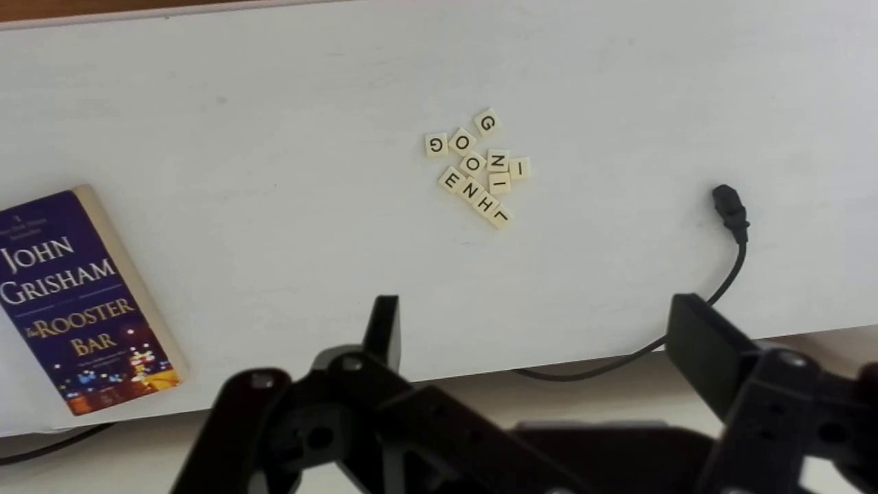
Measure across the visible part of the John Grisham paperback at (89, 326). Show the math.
True size: about 19.1 cm
Edge pixels: (23, 203), (129, 400)
Size in the image = sqrt((129 - 23)^2 + (400 - 203)^2) = 224 px
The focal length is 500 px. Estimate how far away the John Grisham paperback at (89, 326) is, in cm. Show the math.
Depth = focal length * true size / size in the image = 500 * 19.1 / 224 = 42.6 cm
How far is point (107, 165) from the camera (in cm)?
42.2
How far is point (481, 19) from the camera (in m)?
0.41
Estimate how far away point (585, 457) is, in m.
0.09
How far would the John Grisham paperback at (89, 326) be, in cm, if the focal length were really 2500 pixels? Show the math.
Depth = focal length * true size / size in the image = 2500 * 19.1 / 224 = 213.2 cm
